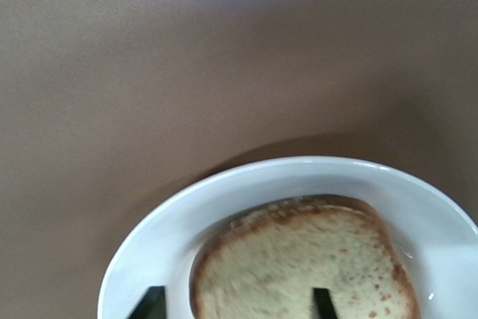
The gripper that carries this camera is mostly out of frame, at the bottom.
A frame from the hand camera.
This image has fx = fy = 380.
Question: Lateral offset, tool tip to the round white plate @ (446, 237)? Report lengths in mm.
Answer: right by 103 millimeters

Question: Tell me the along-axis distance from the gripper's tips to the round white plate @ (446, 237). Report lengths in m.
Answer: 0.031 meters

